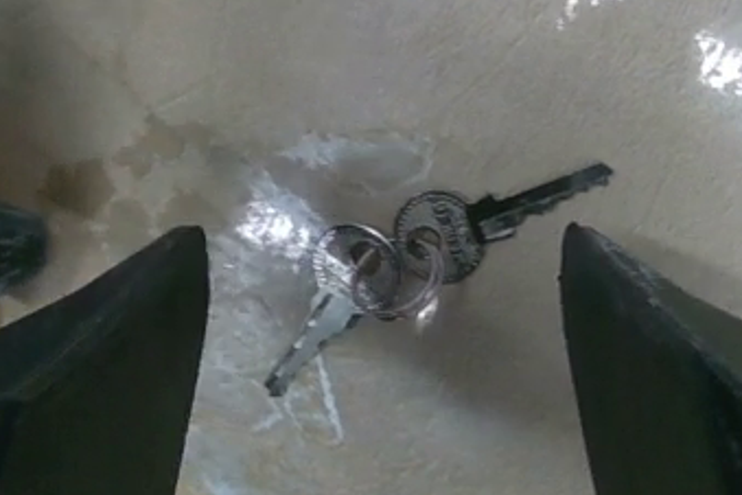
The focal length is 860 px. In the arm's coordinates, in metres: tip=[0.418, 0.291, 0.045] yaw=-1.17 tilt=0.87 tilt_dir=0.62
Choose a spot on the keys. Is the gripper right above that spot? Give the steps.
Keys: at (406, 244)
Spot straight below the gripper: (414, 227)
Error right in the image: about -0.002 m
Error up in the image: about -0.003 m
Image right, in the arm's axes = (cos(yaw), sin(yaw)) = (cos(-1.17), sin(-1.17)) = (0.390, -0.921)
Image up, in the arm's axes = (-sin(yaw), cos(yaw)) = (0.921, 0.390)
Move = error right * image right + error up * image up = -0.002 * (0.390, -0.921) + (-0.003) * (0.921, 0.390) = (-0.004, 0.001) m
New position = tip + move = (0.418, 0.291) + (-0.004, 0.001) = (0.414, 0.292) m
Length of the move = sqrt((-0.004)^2 + 0.001^2) = 0.004 m
Lined up (within 0.02 m)? 0.004 < 0.02, so yes
